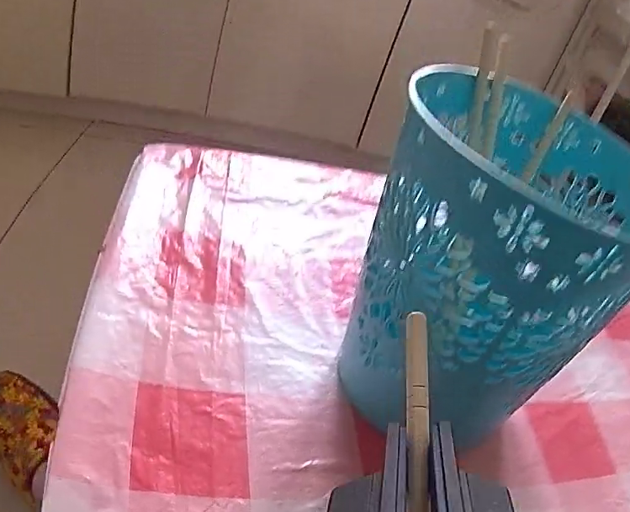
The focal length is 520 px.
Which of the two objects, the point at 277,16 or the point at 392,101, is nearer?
the point at 277,16

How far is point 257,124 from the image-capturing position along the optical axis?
1.213 m

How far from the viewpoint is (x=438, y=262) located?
7.13 inches

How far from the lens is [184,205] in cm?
34.7

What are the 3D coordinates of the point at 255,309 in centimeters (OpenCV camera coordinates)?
(-3.5, 3.0, 29.7)

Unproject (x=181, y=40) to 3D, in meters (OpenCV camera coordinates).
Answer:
(-0.316, -0.483, 1.077)

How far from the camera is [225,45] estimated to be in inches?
42.67

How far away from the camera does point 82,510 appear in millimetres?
184

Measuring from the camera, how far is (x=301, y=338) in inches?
11.43

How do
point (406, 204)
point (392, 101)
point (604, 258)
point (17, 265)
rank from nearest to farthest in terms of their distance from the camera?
1. point (604, 258)
2. point (406, 204)
3. point (17, 265)
4. point (392, 101)

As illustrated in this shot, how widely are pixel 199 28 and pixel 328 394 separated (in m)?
1.016

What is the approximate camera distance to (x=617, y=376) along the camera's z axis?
0.325 m

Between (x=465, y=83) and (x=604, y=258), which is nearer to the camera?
(x=604, y=258)

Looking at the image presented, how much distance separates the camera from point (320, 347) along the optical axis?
0.948 ft

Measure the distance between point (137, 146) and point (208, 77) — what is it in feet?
0.765

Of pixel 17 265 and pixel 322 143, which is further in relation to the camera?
pixel 322 143

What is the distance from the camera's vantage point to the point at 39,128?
115.8cm

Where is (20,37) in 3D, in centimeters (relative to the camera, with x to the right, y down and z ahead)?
(-74.5, -54.2, 104.7)

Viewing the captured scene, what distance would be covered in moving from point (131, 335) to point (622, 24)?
1.004 metres

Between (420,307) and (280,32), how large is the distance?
3.306ft

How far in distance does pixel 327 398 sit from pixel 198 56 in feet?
3.371

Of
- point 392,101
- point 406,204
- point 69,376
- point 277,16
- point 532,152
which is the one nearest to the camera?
point 406,204

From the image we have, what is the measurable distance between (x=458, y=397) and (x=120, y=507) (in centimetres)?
15.5
